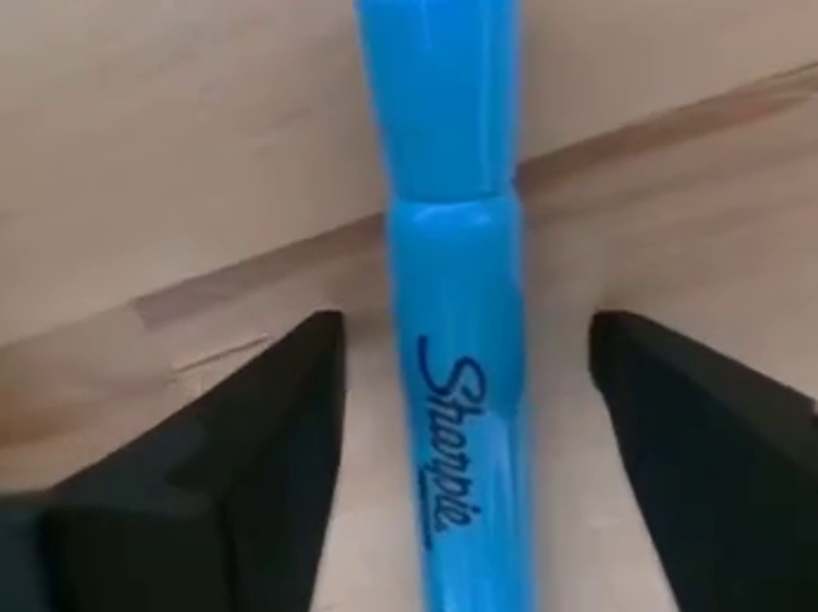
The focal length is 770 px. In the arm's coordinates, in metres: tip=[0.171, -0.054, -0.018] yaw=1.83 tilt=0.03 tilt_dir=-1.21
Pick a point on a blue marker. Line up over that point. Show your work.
Blue marker: at (452, 341)
Going straight down, the gripper lands at: (486, 350)
Gap right in the image ≈ -0.004 m
Gap up in the image ≈ 0.010 m
Image right, in the arm's axes = (cos(yaw), sin(yaw)) = (cos(1.83), sin(1.83)) = (-0.256, 0.967)
Image up, in the arm's axes = (-sin(yaw), cos(yaw)) = (-0.967, -0.256)
Move = gap right * image right + gap up * image up = -0.004 * (-0.256, 0.967) + 0.010 * (-0.967, -0.256) = (-0.009, -0.006) m
Target = tip + move = (0.171, -0.054) + (-0.009, -0.006) = (0.162, -0.060) m
Length of the move = sqrt((-0.009)^2 + (-0.006)^2) = 0.011 m
Already lined up (within 0.02 m)? 0.011 < 0.02, so yes
